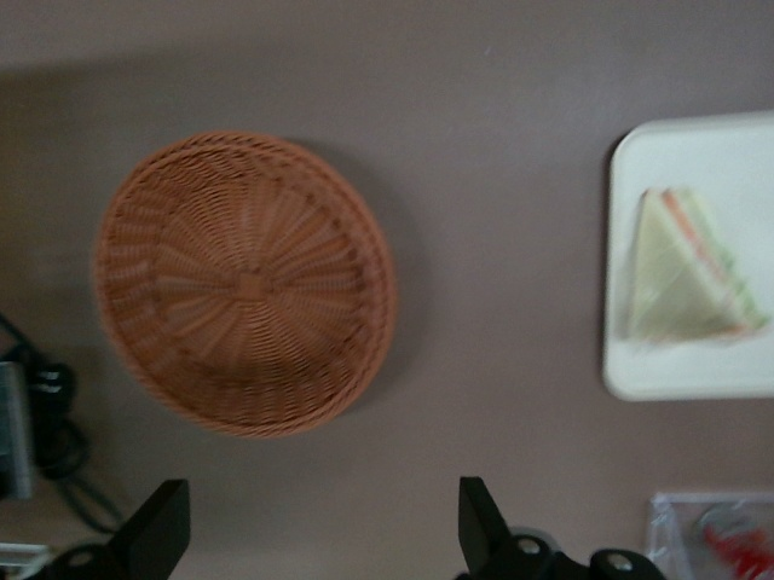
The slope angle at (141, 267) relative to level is 40 degrees.
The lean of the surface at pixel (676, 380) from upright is 89 degrees.
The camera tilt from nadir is 12 degrees.
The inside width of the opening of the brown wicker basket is 27.0 cm.
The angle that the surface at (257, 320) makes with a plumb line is 88 degrees.
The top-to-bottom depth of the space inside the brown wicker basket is 4.5 cm.
